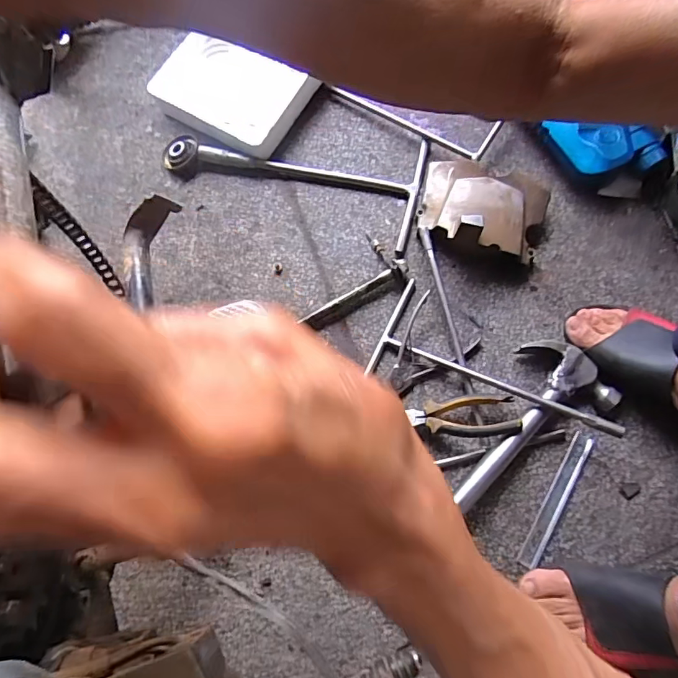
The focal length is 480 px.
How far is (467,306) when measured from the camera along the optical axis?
63.5cm

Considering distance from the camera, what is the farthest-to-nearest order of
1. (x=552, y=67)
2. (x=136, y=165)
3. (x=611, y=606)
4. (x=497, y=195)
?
(x=136, y=165)
(x=497, y=195)
(x=611, y=606)
(x=552, y=67)

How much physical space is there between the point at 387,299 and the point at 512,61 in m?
0.40

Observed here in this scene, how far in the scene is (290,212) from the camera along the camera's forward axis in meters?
0.69

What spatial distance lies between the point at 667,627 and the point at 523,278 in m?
0.41

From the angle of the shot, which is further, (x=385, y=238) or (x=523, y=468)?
(x=385, y=238)

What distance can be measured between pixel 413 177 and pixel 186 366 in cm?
67.2

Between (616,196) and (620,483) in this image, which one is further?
(616,196)

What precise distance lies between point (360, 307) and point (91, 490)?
0.55 metres

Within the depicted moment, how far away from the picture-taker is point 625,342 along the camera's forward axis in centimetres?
57.2

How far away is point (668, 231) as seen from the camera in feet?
2.22

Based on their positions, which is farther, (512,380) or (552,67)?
(512,380)

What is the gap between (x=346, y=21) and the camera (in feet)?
0.69

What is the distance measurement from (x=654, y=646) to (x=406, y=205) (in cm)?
57.8

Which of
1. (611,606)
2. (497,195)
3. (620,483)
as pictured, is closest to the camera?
(611,606)

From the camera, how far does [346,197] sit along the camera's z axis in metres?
0.69

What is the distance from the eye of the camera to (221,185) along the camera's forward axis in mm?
705

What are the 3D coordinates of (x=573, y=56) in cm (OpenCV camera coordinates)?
(11.7, -14.1, 24.1)

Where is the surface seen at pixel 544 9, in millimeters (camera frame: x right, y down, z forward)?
(102, -164, 240)

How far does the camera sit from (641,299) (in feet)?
2.09

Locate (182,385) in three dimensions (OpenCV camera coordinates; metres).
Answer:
(-0.031, 0.009, 0.095)

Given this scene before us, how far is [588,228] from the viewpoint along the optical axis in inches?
26.43

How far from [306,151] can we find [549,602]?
648 millimetres
